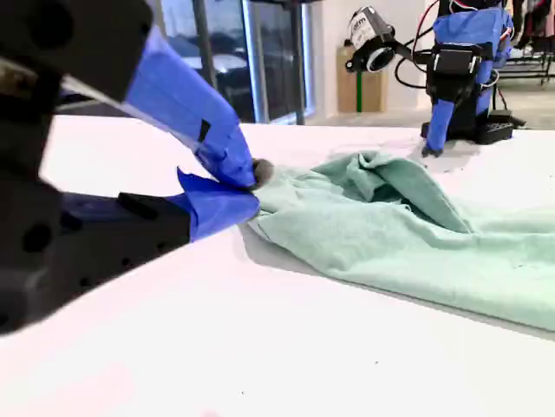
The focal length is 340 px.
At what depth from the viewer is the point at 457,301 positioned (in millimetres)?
179

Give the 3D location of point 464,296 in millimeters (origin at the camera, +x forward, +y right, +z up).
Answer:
(178, 97, -44)

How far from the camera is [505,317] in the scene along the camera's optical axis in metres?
0.169

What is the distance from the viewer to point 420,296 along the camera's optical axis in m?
0.187

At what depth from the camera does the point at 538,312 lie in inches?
6.41

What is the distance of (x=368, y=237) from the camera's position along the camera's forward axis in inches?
8.63

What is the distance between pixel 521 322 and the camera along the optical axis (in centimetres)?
16.6

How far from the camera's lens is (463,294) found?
7.04 inches

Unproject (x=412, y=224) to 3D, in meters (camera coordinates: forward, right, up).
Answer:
(0.224, 0.087, -0.007)

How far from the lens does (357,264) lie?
0.684 ft

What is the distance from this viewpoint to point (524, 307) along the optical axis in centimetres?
16.6
